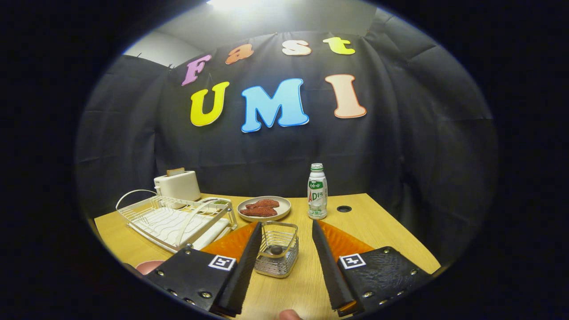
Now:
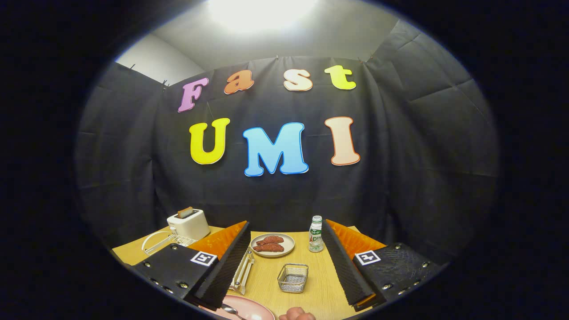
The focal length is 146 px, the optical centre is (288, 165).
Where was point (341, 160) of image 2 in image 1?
[345, 112]
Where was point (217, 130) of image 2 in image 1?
[216, 93]
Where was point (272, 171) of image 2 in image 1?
[269, 125]
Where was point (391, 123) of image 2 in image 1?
[395, 82]
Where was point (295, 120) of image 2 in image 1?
[294, 77]
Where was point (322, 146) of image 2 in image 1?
[324, 100]
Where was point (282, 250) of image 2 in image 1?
[274, 214]
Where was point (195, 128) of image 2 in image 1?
[196, 95]
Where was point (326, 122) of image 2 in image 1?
[326, 78]
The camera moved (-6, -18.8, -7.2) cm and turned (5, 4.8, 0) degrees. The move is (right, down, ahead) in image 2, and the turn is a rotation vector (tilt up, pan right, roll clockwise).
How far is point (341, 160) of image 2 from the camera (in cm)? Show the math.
Match in image 1: (345, 112)
Lens distortion: too large to triangulate
Estimated depth ≈ 71.5 cm
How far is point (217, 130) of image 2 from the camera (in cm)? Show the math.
Match in image 1: (216, 93)
Lens distortion: too large to triangulate
Estimated depth ≈ 75.5 cm
